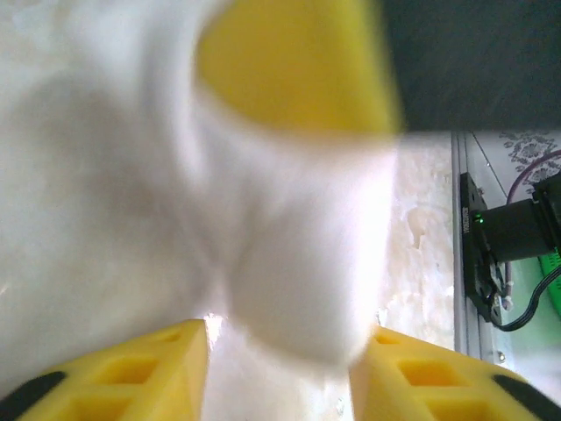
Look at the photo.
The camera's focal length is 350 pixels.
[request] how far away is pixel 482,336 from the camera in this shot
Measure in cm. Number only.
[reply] 32
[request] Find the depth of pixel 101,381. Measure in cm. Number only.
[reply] 7
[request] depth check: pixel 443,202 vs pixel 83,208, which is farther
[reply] pixel 443,202
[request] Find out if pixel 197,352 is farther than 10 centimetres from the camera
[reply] no
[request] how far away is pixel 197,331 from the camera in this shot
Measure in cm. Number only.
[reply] 8
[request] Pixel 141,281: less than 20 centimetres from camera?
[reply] yes
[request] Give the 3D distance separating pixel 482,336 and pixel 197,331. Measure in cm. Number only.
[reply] 34
